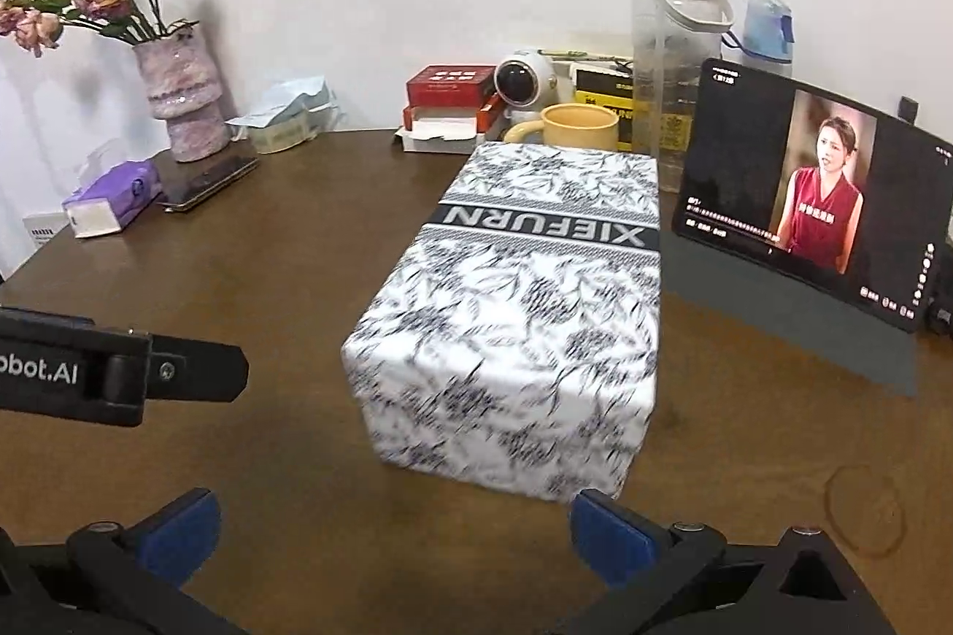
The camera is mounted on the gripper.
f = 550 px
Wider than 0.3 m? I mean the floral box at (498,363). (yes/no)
no
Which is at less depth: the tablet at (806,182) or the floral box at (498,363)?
the floral box
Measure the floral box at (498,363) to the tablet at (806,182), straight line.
0.386 m
